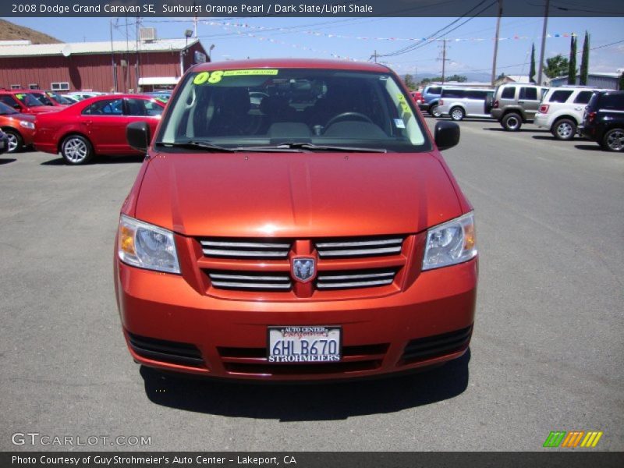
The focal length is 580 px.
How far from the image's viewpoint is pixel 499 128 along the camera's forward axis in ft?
95.1

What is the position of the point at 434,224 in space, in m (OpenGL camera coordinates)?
(0.62, 0.05, -2.94)

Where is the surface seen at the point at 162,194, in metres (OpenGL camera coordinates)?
(-0.79, 0.21, -3.07)

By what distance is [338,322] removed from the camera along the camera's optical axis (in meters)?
2.68

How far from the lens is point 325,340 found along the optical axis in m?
2.70

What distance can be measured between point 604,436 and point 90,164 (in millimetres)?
12928

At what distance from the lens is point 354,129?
13.2ft

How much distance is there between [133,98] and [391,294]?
12712 mm

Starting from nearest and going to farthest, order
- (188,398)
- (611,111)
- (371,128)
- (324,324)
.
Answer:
(324,324)
(188,398)
(371,128)
(611,111)

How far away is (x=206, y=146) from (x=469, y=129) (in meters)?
25.1

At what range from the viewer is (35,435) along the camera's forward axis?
2.88 m

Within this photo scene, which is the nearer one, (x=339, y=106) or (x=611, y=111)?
(x=339, y=106)

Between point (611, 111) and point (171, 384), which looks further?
point (611, 111)

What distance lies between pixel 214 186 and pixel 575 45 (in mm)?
67546

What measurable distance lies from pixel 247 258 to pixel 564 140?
21.6m

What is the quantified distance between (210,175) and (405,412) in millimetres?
1674

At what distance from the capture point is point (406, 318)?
275 centimetres

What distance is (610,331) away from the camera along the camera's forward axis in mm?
4156

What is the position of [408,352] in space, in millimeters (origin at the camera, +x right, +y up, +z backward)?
(472, -579, -2844)

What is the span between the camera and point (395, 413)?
10.2ft

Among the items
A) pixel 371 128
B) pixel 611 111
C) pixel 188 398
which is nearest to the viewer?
pixel 188 398

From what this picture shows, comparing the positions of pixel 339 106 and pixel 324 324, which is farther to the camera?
pixel 339 106

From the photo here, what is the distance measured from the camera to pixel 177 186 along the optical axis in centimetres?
312
